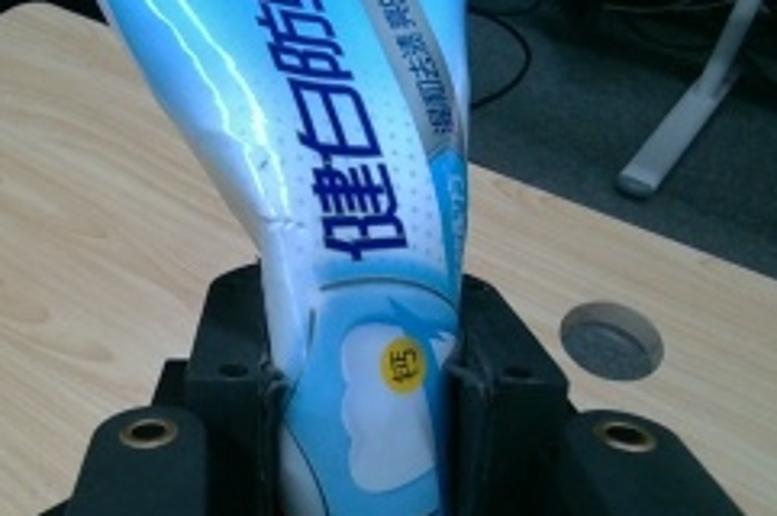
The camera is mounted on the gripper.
Which has more distance from the camera: the round grey grommet or the toothpaste tube? Reply in plain English.
Between the toothpaste tube and the round grey grommet, the more distant from the lens is the round grey grommet.

Planning a pinch grasp on the round grey grommet: how wide is it? Reply in plain English.
The real width of the round grey grommet is roughly 1.9 inches.

